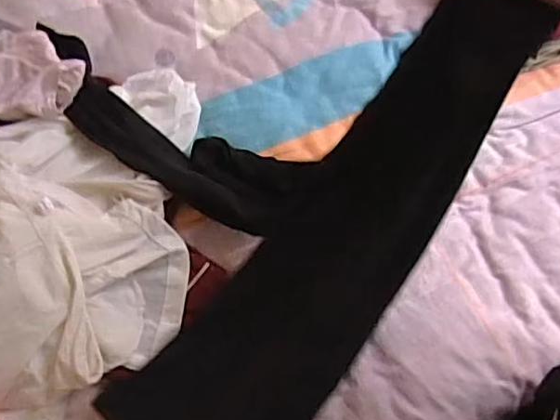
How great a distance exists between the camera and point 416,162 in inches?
21.48

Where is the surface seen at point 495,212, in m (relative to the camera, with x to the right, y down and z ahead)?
(0.260, 0.004, 0.708)

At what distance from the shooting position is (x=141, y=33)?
76.8 centimetres

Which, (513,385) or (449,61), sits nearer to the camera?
(449,61)

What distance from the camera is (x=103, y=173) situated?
62.4 centimetres

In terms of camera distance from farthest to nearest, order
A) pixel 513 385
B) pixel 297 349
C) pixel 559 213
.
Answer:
pixel 559 213
pixel 513 385
pixel 297 349

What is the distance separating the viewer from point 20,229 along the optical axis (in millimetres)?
569

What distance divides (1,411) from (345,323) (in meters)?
0.35

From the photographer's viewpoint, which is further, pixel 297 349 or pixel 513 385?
pixel 513 385

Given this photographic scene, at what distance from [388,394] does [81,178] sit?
1.309 feet

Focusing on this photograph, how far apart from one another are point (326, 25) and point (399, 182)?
13.51 inches

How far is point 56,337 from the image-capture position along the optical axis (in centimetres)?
54.8

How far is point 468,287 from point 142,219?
368 mm

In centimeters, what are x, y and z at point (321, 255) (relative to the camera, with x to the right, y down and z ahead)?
(4.1, 4.6, 56.8)

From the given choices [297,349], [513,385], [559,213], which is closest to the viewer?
[297,349]

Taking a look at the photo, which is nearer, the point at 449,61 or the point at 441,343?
the point at 449,61

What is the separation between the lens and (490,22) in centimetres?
53.6

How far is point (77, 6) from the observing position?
0.78 m

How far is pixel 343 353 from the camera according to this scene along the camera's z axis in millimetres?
518

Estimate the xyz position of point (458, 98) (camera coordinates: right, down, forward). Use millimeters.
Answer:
(159, -98, 529)

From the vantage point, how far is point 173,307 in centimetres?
61.2

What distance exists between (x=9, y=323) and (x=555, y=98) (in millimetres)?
715

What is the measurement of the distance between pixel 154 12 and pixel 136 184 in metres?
0.29
